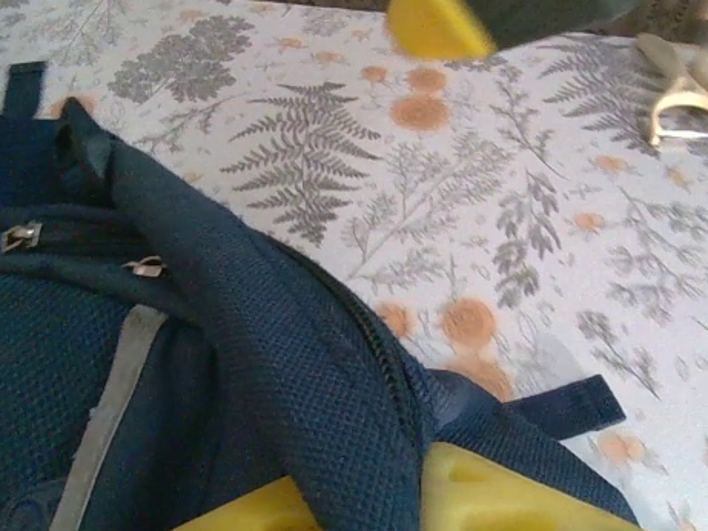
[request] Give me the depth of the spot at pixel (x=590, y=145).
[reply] It's roughly 38.8 cm from the lens.
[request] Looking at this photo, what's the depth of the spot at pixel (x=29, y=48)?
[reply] It's 47.4 cm away.
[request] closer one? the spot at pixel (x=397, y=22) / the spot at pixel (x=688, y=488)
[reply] Pretty sure it's the spot at pixel (x=397, y=22).
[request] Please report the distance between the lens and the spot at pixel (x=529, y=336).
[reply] Approximately 29.5 cm.
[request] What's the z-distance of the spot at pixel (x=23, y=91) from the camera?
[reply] That's 43.7 cm.
